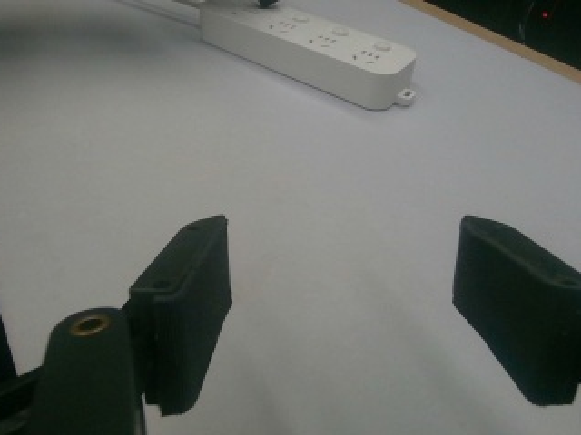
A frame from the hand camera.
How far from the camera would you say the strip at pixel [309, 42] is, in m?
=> Its depth is about 0.321 metres.
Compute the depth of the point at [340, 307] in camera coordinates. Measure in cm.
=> Its depth is about 18.4 centimetres.
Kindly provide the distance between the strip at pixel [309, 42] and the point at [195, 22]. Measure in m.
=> ~0.151 metres
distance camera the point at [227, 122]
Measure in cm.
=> 28.2 centimetres from the camera.
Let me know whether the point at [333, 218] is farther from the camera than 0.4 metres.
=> no
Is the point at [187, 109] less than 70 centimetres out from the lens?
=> yes
